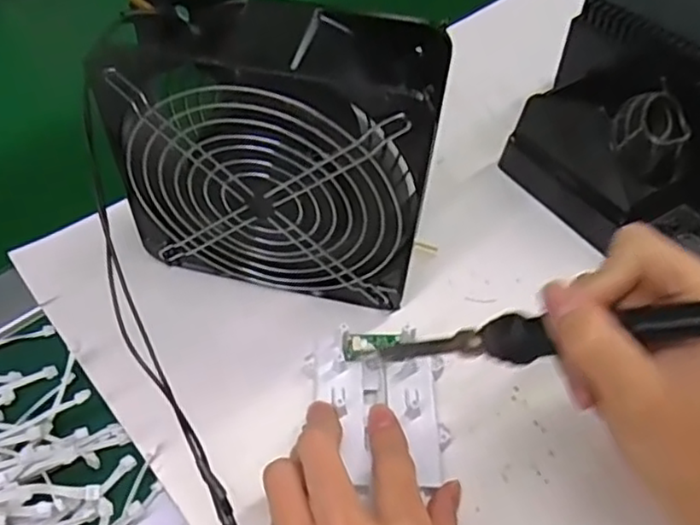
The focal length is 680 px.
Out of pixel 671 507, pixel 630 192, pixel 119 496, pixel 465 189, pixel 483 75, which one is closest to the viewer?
pixel 671 507

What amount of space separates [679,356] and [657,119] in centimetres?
18.0

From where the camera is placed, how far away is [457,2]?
5.637 ft

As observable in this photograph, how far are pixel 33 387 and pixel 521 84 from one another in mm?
397

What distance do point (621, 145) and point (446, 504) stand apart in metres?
0.215

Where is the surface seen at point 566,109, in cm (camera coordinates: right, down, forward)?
(12.3, -8.8, 40.3)

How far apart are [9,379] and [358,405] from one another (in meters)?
0.181

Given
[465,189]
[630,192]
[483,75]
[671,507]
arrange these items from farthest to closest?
[483,75] > [465,189] > [630,192] > [671,507]

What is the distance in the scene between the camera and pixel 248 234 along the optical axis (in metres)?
0.347

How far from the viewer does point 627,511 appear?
0.314 m

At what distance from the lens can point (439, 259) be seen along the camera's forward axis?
0.407m

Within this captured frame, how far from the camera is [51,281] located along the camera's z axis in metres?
0.378

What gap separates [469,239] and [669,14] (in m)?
0.171

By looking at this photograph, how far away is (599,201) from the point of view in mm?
404

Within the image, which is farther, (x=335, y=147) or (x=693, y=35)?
(x=693, y=35)

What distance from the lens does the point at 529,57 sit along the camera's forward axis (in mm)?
542

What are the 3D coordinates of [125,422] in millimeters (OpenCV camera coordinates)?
(-111, 80, 329)

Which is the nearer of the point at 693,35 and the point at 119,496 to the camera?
the point at 119,496

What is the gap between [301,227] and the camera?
0.333 m

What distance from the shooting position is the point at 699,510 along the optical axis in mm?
260

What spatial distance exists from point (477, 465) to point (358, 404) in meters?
0.063

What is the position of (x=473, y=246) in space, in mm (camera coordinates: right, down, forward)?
(74, -10, 417)
